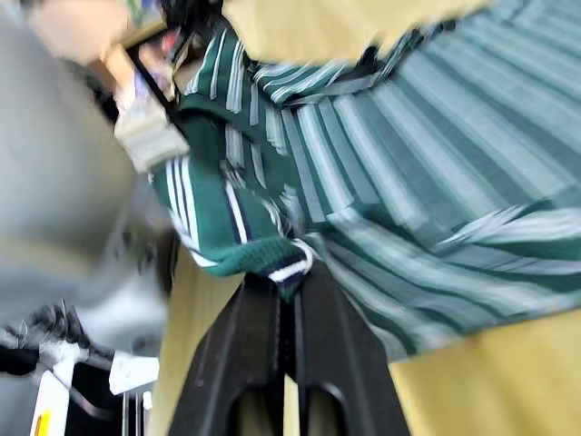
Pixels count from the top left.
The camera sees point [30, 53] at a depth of 15.1 cm.
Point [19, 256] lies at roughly 13.6 cm from the camera.
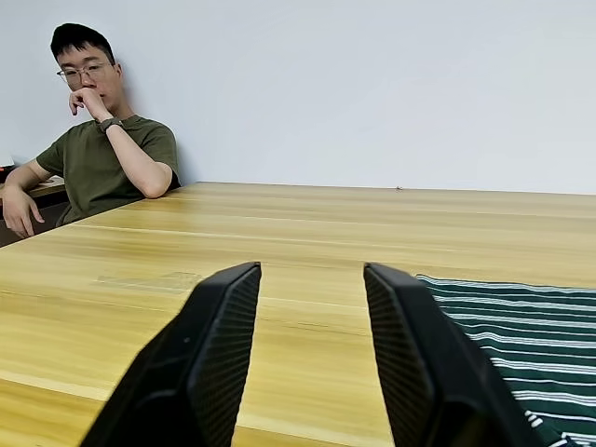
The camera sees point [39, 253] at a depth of 44.1 cm.
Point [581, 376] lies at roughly 22.2 cm from the camera.
